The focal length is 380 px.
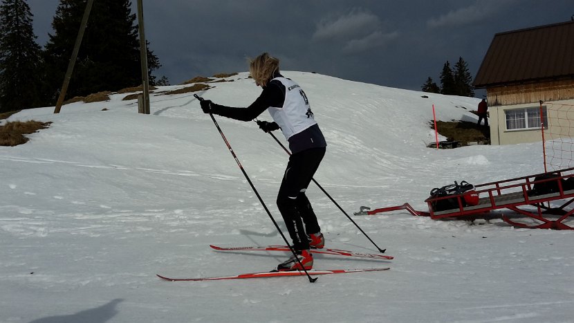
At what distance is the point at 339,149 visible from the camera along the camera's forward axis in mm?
17484

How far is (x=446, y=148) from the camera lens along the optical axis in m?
21.2

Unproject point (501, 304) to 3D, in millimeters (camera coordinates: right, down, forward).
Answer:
(1696, 1131, 3002)

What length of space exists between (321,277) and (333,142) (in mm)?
14776

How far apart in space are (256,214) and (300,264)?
3.71 m

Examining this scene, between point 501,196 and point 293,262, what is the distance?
466cm

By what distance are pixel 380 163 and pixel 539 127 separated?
10826mm

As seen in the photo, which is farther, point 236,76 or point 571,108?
point 236,76

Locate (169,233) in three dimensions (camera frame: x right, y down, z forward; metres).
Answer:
(-1.84, 1.12, 5.94)

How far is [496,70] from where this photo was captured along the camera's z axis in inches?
884

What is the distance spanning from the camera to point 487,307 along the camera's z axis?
2949 millimetres

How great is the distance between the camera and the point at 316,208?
7.98m

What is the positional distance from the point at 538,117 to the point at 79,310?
23927mm

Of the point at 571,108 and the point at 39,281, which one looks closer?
the point at 39,281

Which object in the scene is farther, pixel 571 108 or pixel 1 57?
pixel 1 57

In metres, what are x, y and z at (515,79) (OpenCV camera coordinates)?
(12.75, -4.59, 21.20)

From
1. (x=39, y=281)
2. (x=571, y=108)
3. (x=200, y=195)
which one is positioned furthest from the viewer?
(x=571, y=108)

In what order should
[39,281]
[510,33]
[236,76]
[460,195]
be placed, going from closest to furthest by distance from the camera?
[39,281] < [460,195] < [510,33] < [236,76]

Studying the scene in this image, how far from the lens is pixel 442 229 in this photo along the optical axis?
6137 millimetres

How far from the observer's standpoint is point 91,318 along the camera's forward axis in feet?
9.55

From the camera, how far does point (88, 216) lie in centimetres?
687

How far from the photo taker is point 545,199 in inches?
229

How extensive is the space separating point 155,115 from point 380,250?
1543cm
